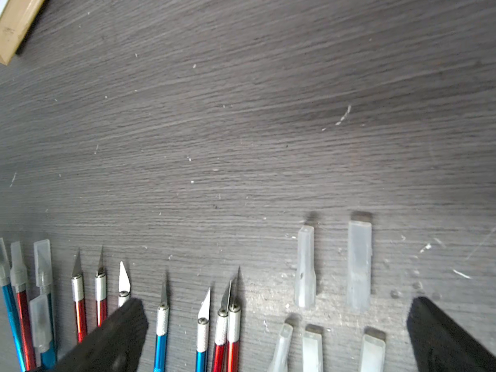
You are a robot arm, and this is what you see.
How far to the side of the end effector does the translucent protective cap near 305,271 lie in centimeters? right by 1.2
How far off is the translucent plastic cap near 38,304 from the hand's fingertips in centimeters? 31.6
Robot self-check: advance 3 cm in gripper direction; still short of the translucent protective cap near 305,271? Yes.
